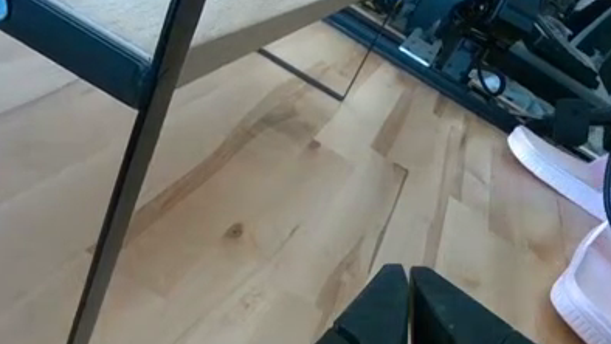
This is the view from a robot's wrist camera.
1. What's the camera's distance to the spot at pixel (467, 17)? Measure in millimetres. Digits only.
688
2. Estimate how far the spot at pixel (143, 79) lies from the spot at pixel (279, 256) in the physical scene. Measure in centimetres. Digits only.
15.8
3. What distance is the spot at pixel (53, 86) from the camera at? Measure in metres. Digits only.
0.294
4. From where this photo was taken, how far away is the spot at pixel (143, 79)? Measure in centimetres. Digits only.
12.8
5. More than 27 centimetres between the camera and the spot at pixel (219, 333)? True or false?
false
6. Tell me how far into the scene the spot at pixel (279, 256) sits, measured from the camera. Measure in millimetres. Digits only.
268
